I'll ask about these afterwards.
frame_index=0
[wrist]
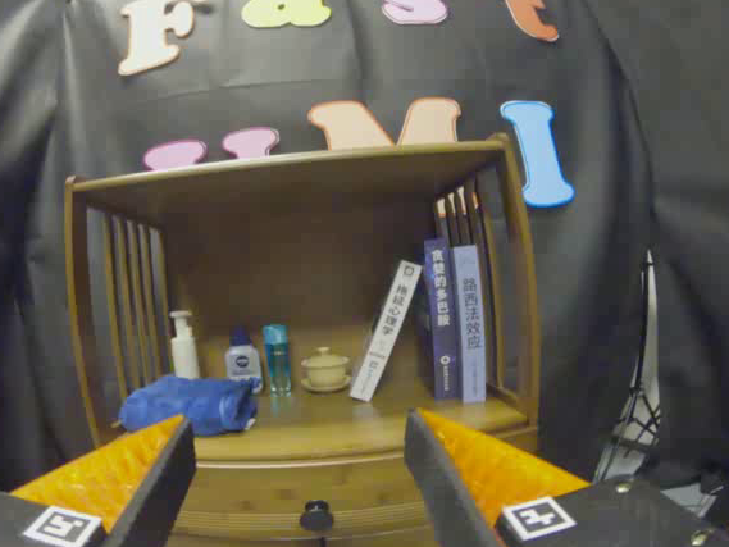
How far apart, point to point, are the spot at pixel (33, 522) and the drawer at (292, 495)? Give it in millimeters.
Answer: 433 millimeters
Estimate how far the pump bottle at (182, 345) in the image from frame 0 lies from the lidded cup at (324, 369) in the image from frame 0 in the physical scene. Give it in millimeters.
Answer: 248 millimeters
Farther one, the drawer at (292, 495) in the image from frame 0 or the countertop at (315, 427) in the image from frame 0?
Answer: The countertop
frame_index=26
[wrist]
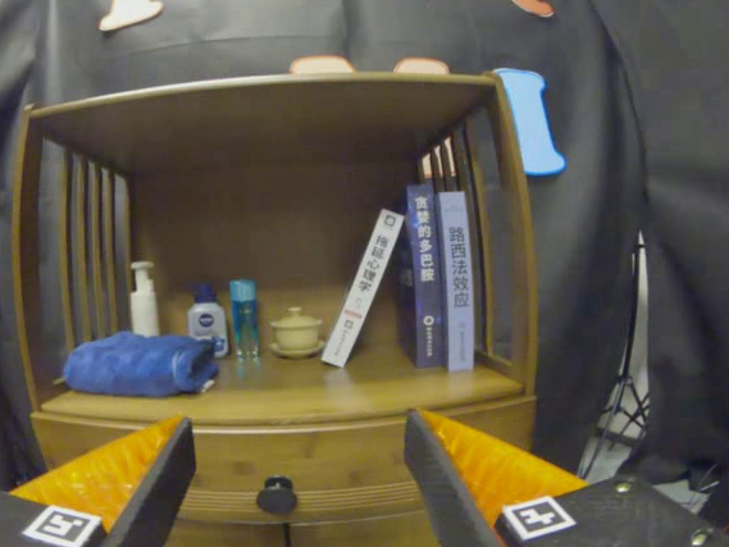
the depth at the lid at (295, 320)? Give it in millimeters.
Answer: 621 millimeters
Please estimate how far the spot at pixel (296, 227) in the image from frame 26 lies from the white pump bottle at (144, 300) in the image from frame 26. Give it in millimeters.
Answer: 296 millimeters
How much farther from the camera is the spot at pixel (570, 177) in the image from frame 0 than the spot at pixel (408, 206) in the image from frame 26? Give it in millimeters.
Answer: 397 millimeters
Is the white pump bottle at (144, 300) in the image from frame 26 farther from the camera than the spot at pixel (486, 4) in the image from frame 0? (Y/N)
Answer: N
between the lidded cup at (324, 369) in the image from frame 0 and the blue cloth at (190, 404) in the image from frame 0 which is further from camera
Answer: The lidded cup
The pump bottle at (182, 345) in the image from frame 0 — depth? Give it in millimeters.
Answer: 660 millimeters
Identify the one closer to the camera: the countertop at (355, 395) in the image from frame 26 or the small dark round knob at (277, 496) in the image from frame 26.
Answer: The small dark round knob
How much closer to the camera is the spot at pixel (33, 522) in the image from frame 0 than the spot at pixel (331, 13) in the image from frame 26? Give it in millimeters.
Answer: 742 millimeters
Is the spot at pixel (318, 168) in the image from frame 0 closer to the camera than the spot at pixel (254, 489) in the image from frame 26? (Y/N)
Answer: N
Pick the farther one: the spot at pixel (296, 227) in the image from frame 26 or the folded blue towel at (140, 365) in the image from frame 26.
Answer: The spot at pixel (296, 227) in the image from frame 26
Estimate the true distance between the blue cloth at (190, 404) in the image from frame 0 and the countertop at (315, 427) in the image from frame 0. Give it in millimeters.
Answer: 169 millimeters
